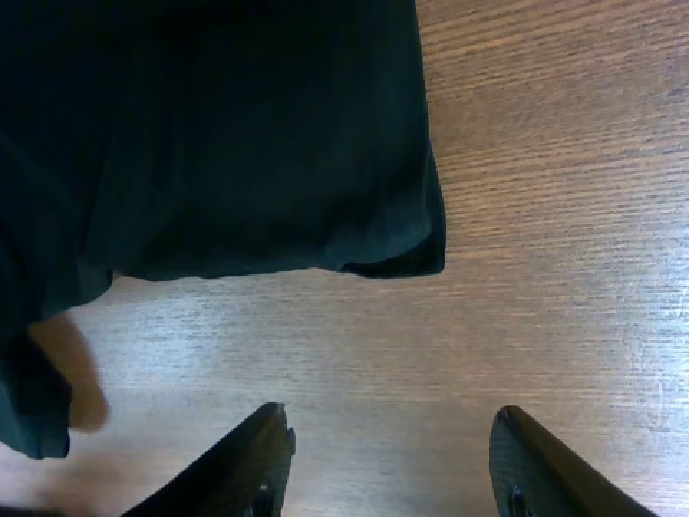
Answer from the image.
<question>Please state the horizontal and vertical adjustment that aligns the gripper's axis with the black cloth at 181,137. Round it.</question>
<answer>left: 9 cm and up: 4 cm</answer>
<question>The black cloth at 181,137: still ahead of the fingertips after they advance 10 cm in the direction they face? Reply YES or NO.</question>
<answer>YES</answer>
